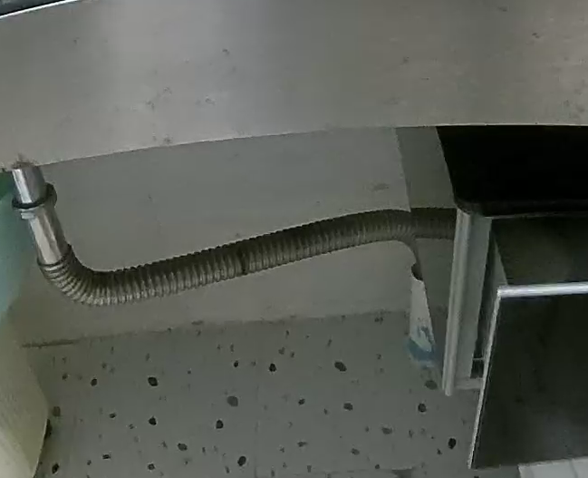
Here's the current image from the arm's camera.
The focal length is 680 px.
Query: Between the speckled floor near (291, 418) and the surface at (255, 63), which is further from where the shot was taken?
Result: The speckled floor near (291, 418)
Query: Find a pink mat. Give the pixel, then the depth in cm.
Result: I can't find the pink mat in this picture.
